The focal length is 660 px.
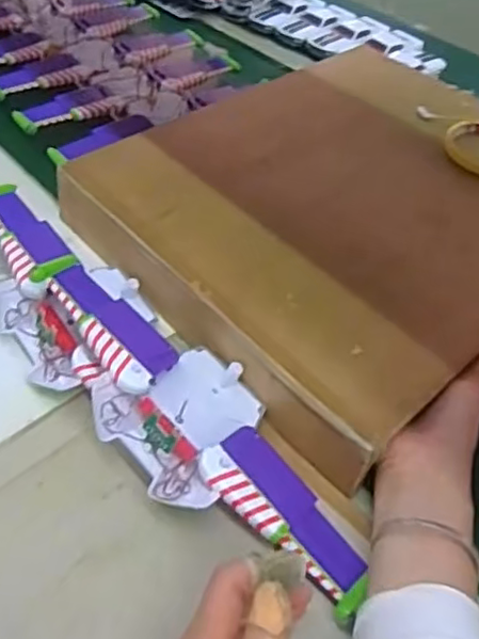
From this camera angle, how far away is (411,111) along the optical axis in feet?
2.252

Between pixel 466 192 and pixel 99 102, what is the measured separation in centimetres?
39.3

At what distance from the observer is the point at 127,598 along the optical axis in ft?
1.346

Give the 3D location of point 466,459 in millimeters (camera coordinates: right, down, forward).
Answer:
(142, 84, 453)

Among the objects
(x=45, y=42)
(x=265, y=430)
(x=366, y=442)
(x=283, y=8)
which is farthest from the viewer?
(x=283, y=8)

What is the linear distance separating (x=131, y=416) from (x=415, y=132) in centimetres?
41.3

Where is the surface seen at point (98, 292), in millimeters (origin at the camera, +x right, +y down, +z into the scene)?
(-103, -20, 482)

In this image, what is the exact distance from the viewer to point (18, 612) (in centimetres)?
39.9

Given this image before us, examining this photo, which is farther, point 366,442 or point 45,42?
point 45,42

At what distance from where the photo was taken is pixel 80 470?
45.8 cm

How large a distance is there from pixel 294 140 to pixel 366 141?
0.072 metres

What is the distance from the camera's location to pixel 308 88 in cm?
71.0

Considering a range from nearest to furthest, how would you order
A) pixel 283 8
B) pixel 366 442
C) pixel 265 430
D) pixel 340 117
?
1. pixel 366 442
2. pixel 265 430
3. pixel 340 117
4. pixel 283 8

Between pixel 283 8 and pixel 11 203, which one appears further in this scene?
pixel 283 8

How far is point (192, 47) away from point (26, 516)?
0.635 meters

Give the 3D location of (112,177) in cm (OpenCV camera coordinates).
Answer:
(-11.0, -12.3, 55.7)

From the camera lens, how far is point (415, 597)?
1.235 ft

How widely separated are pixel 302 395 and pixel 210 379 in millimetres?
72

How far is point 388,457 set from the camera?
0.456m

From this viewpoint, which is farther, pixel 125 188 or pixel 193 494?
pixel 125 188

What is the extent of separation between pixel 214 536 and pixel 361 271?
216 millimetres

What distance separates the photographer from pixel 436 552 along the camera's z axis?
405 millimetres

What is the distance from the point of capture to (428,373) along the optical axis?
0.470m
